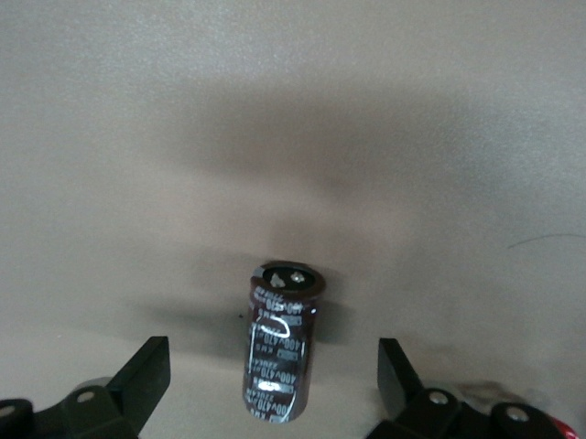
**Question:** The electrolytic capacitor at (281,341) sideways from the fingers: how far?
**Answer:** 0.5 cm to the right

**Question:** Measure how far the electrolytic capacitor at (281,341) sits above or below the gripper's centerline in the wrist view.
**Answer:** 1.9 cm up

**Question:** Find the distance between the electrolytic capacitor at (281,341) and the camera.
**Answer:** 13.7 cm

